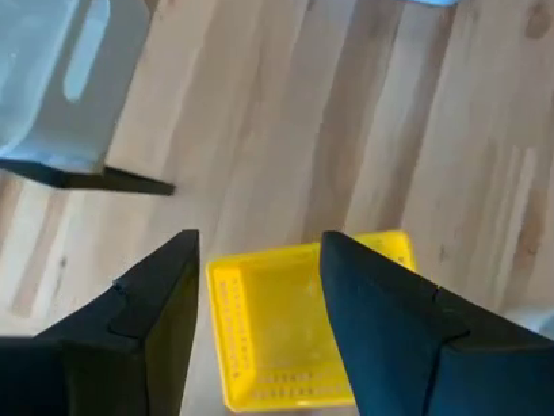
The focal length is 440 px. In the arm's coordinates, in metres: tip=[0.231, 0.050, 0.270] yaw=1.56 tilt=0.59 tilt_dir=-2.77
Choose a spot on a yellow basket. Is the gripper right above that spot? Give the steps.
Yellow basket: at (281, 362)
Spot straight below the gripper: (320, 258)
Gap right in the image ≈ -0.036 m
Gap up in the image ≈ -0.086 m
Image right, in the arm's axes = (cos(yaw), sin(yaw)) = (cos(1.56), sin(1.56)) = (0.011, 1.000)
Image up, in the arm's axes = (-sin(yaw), cos(yaw)) = (-1.000, 0.011)
Move = gap right × image right + gap up × image up = -0.036 × (0.011, 1.000) + (-0.086) × (-1.000, 0.011) = (0.086, -0.037) m
Target = tip + move = (0.231, 0.050) + (0.086, -0.037) = (0.317, 0.013) m
Length of the move = √(0.086² + (-0.037)²) = 0.094 m
Lined up (within 0.02 m)? 0.094 ≥ 0.02, so no
